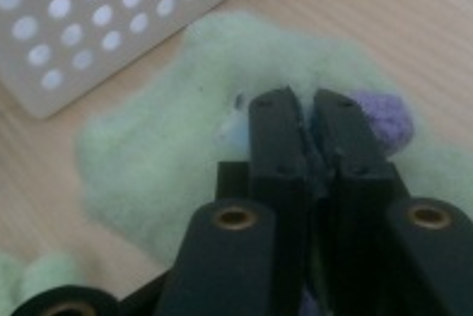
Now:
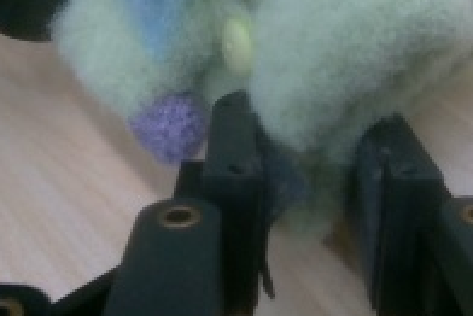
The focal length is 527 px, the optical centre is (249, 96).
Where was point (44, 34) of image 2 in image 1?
moved
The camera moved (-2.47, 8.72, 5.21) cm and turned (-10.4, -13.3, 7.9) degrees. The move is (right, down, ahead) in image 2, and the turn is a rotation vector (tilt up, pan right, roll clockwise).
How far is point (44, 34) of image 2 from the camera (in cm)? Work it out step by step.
Same point in image 1: it moved, so can't triangulate
Depth ≈ 12.7 cm
